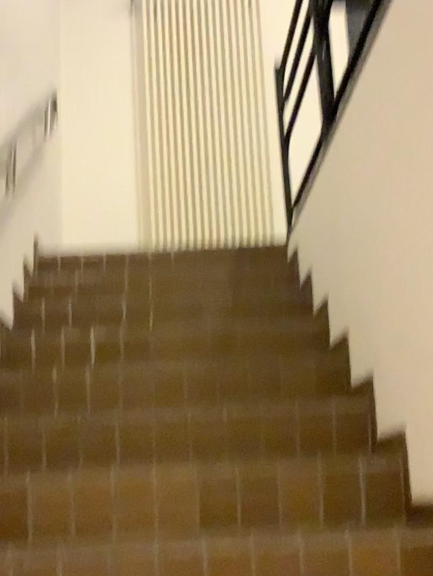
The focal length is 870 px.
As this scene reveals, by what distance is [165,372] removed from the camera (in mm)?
3110

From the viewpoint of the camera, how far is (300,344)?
131 inches

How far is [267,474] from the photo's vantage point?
234 centimetres

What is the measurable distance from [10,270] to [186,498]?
1.86 m

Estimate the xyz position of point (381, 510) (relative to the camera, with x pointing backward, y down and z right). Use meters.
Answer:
(-2.23, 0.57, 0.42)

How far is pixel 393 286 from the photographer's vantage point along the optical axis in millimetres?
2256

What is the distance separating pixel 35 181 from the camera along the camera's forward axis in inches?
174

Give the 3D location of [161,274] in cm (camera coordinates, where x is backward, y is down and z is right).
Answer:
(-438, -7, -28)

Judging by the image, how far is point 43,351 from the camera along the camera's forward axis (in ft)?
11.0

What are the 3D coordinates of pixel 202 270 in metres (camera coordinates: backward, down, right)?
(-4.39, -0.09, -0.07)

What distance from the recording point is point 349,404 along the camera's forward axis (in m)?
2.72

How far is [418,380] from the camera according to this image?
2059mm

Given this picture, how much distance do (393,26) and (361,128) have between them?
1.14 ft

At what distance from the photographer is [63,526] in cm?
208
